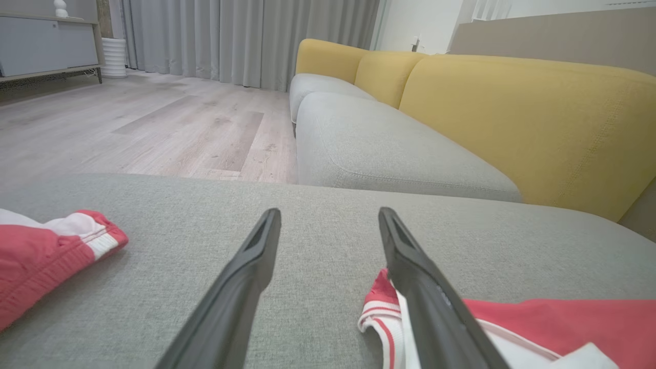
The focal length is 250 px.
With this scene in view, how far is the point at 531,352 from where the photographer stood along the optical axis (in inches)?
6.13

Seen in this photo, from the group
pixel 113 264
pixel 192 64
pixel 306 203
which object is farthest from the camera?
pixel 192 64

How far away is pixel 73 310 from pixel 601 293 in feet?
1.531

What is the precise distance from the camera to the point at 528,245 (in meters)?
0.311

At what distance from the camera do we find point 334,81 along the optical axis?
6.875 feet

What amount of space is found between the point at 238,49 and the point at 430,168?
3302 mm

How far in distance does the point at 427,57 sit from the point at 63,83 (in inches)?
111.58

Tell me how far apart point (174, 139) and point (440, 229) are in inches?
58.11

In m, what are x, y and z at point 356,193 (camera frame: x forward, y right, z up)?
(0.377, 0.043, 0.003)

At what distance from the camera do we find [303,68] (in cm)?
254.3

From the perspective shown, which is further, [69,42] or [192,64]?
[192,64]

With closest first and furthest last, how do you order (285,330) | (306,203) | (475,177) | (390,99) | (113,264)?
(285,330) < (113,264) < (306,203) < (475,177) < (390,99)

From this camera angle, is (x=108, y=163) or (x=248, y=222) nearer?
(x=248, y=222)

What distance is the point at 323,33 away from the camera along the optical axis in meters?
3.126

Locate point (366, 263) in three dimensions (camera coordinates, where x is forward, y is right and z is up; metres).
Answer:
(0.235, 0.036, -0.064)

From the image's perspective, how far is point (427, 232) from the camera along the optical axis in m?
0.299

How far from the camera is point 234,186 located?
33.7 centimetres

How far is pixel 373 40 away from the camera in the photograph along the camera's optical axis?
3156mm

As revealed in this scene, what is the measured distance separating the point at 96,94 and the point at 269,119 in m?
1.326

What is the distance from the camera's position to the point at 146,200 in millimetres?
276

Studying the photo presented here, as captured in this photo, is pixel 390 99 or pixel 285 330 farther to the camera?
pixel 390 99

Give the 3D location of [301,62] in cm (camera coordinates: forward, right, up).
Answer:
(254.2, -27.4, 135.8)

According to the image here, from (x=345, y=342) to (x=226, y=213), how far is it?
179 mm
